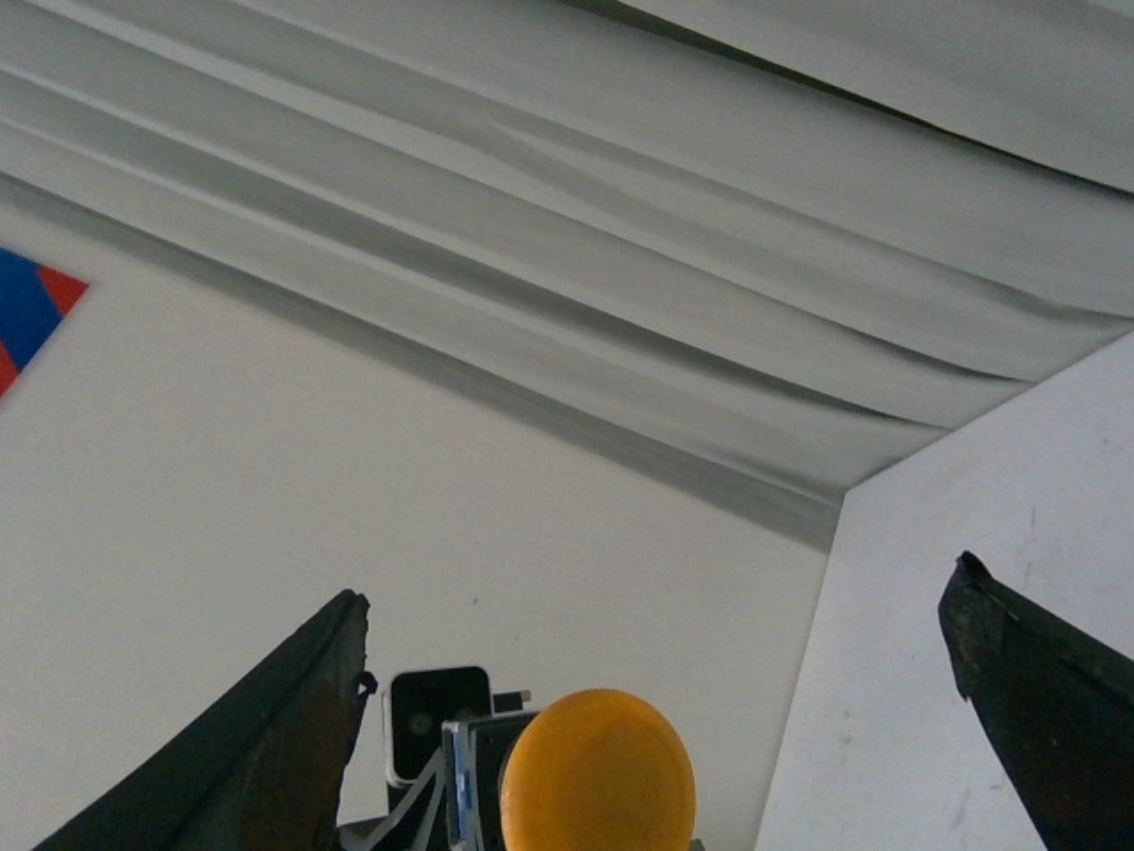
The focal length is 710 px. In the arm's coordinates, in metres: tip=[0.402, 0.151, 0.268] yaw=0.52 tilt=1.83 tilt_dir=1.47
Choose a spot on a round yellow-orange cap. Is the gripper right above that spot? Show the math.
Round yellow-orange cap: at (599, 772)
Where the gripper would land: right of the image
Offset right in the image ≈ -0.030 m
Offset up in the image ≈ 0.024 m
Image right, in the arm's axes = (cos(yaw), sin(yaw)) = (cos(0.52), sin(0.52)) = (0.868, 0.497)
Image up, in the arm's axes = (-sin(yaw), cos(yaw)) = (-0.497, 0.868)
Move = offset right * image right + offset up * image up = -0.030 * (0.868, 0.497) + 0.024 * (-0.497, 0.868) = (-0.038, 0.006) m
Target = tip + move = (0.402, 0.151) + (-0.038, 0.006) = (0.364, 0.157) m
Length of the move = sqrt((-0.038)^2 + 0.006^2) = 0.038 m
Lined up (within 0.02 m)? 0.038 >= 0.02, so no
